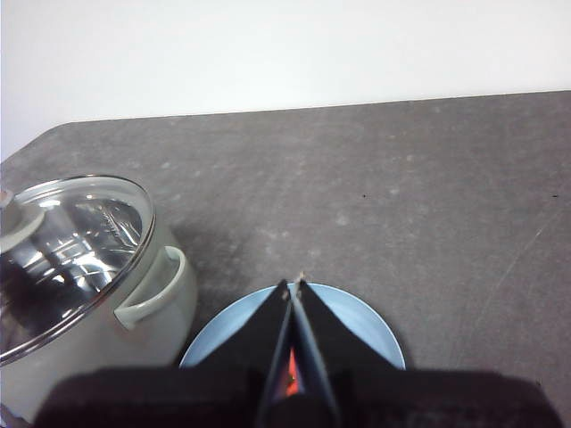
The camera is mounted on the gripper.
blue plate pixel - (360, 325)
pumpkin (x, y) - pumpkin not visible
